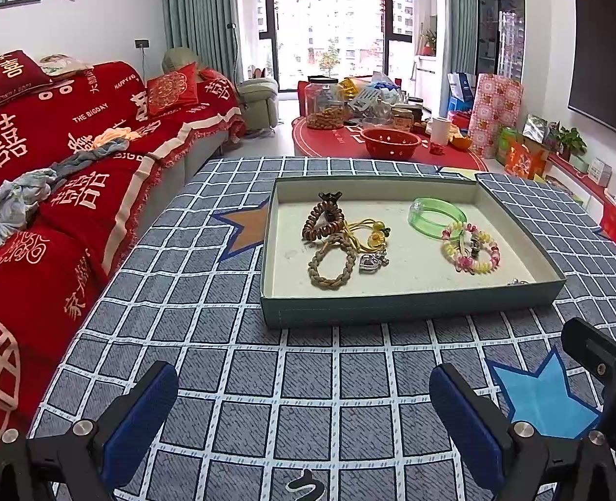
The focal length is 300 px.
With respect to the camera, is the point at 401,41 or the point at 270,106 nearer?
the point at 270,106

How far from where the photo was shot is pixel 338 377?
19.4cm

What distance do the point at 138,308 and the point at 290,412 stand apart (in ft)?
0.571

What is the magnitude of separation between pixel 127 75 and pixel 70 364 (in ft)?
7.452

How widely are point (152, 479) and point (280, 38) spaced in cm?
500.7

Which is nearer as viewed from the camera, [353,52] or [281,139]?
[281,139]

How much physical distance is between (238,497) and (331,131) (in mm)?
1182

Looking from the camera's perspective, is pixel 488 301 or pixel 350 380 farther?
pixel 488 301

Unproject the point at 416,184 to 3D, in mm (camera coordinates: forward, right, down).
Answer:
(380, 144, -90)

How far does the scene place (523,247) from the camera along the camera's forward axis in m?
0.287

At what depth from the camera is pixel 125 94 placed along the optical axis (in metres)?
1.567

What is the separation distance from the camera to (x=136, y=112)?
1645mm

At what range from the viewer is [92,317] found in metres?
0.232

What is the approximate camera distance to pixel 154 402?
0.079 m

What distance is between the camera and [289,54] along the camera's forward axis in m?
3.943

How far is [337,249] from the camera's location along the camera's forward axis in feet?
0.993

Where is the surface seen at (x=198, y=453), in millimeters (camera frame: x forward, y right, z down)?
(147, -68, 125)
